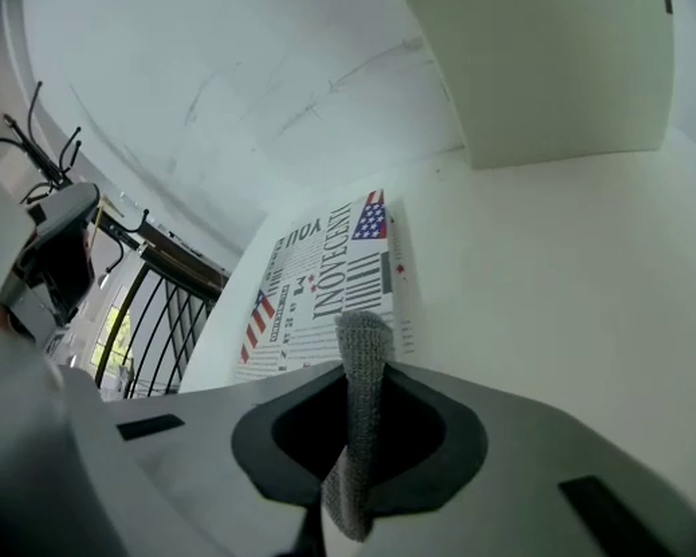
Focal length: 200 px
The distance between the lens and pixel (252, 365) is 0.19 m.
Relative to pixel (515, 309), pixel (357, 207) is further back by 0.10 m.
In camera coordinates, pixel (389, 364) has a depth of 0.10 m.
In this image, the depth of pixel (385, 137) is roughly 0.24 m.
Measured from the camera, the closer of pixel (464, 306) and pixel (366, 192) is pixel (464, 306).
